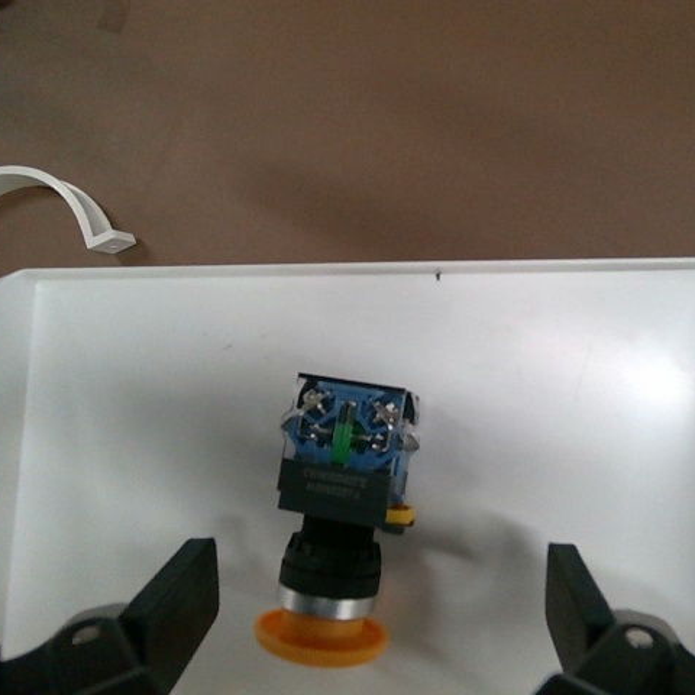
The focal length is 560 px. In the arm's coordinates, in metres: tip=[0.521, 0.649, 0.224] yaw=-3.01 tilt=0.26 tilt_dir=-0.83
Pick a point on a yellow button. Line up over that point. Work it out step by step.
Yellow button: pixel (342, 507)
Where the gripper would land: (400, 535)
Offset right in the picture ≈ -0.015 m
Offset up in the picture ≈ 0.012 m
Picture right, in the arm's axes = (cos(yaw), sin(yaw)) = (cos(-3.01), sin(-3.01)) = (-0.991, -0.131)
Picture up, in the arm's axes = (-sin(yaw), cos(yaw)) = (0.131, -0.991)
Move = offset right × picture right + offset up × picture up = -0.015 × (-0.991, -0.131) + 0.012 × (0.131, -0.991) = (0.016, -0.010) m
Goal = tip + move = (0.521, 0.649) + (0.016, -0.010) = (0.537, 0.639) m
Distance to move = √(0.016² + (-0.010)²) = 0.019 m
Lined up to begin with (within 0.02 m)? 0.019 < 0.02, so yes
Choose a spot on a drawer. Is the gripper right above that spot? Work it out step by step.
Drawer: pixel (652, 436)
Where the gripper would land: (400, 535)
Offset right in the picture ≈ 0.082 m
Offset up in the picture ≈ 0.032 m
Picture right, in the arm's axes = (cos(yaw), sin(yaw)) = (cos(-3.01), sin(-3.01)) = (-0.991, -0.131)
Picture up, in the arm's axes = (-sin(yaw), cos(yaw)) = (0.131, -0.991)
Move = offset right × picture right + offset up × picture up = 0.082 × (-0.991, -0.131) + 0.032 × (0.131, -0.991) = (-0.077, -0.042) m
Goal = tip + move = (0.521, 0.649) + (-0.077, -0.042) = (0.444, 0.607) m
Distance to move = √((-0.077)² + (-0.042)²) = 0.088 m
Lined up (within 0.02 m)? 0.088 ≥ 0.02, so no
